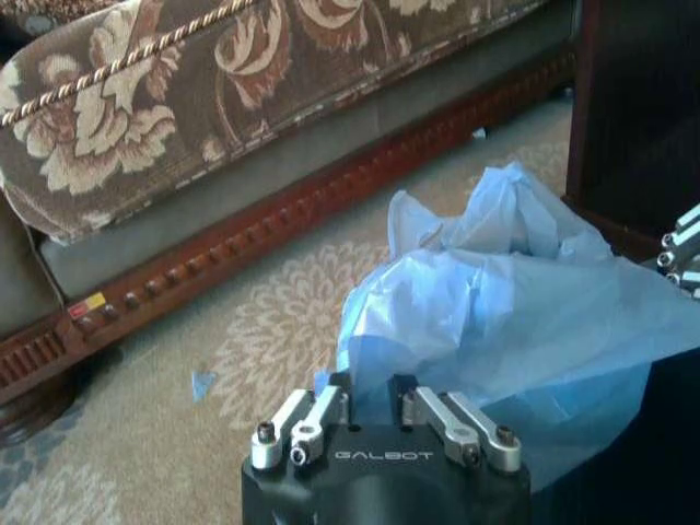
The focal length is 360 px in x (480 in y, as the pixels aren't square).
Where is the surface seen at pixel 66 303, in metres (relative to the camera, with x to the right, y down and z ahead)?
(-0.516, 0.050, 0.630)

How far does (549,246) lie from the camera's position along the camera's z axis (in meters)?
0.261

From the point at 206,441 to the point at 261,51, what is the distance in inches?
19.36

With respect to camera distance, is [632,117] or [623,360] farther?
[632,117]

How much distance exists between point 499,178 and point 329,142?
556 mm

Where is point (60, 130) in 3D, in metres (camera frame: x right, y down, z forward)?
(-0.419, -0.144, 0.503)

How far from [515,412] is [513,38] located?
0.954 m

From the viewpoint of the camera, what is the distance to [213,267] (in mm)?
728

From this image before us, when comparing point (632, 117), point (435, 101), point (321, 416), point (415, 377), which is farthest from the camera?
point (435, 101)

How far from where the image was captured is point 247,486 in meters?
0.121

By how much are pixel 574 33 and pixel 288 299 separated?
1004 millimetres

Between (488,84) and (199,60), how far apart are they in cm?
73.2

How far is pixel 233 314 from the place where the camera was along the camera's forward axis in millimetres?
794

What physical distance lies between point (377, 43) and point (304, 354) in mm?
465

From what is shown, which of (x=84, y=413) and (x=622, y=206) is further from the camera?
(x=84, y=413)

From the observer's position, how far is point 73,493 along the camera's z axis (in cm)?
56.4

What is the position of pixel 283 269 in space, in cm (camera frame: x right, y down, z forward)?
(-17.6, 0.6, 87.5)

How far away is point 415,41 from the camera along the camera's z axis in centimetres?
71.5

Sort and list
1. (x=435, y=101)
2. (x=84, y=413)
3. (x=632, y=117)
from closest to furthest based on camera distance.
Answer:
(x=632, y=117), (x=84, y=413), (x=435, y=101)

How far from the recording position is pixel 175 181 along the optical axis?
1.933 feet

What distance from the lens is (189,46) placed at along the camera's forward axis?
1.817 ft

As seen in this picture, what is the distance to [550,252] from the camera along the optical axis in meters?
0.261

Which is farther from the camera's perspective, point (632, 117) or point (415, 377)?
point (632, 117)
